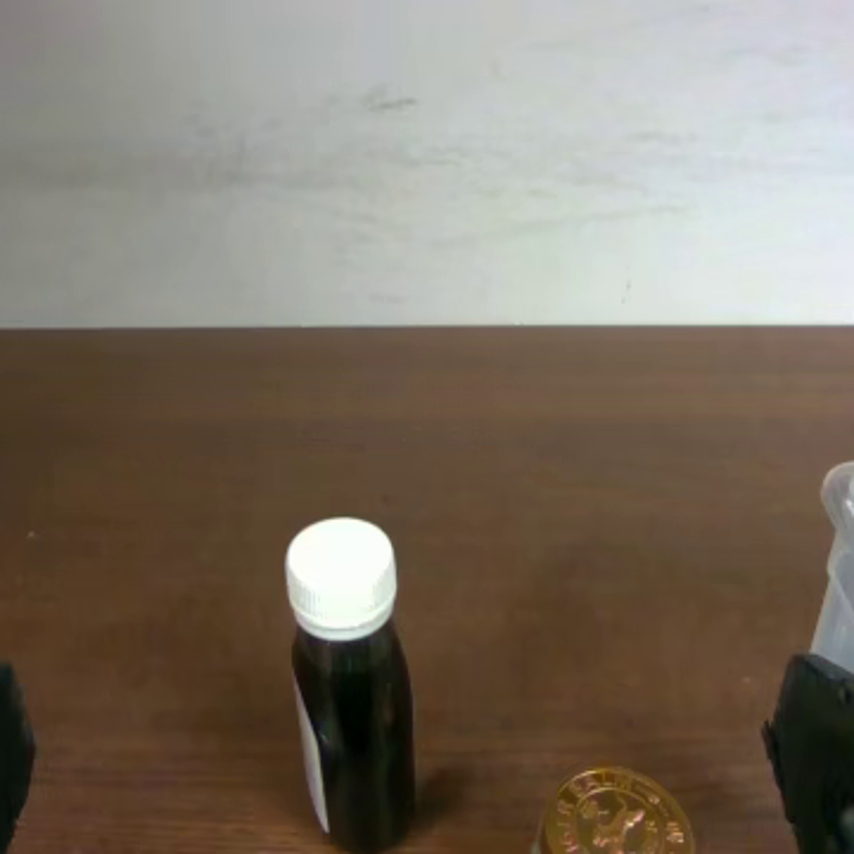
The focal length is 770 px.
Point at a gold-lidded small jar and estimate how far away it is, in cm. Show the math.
Position in the image: (610, 814)
Edge pixels: (544, 810), (682, 810)
Size in pixels = 682 - 544 = 138 px
True size: about 3.7 cm
Distance from the camera = focal length * true size / size in pixels = 770 * 3.7 / 138 = 20.6 cm
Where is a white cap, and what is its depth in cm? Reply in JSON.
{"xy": [342, 577], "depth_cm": 20.3}
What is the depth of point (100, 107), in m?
0.55
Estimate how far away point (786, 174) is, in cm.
55.8
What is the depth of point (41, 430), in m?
0.49
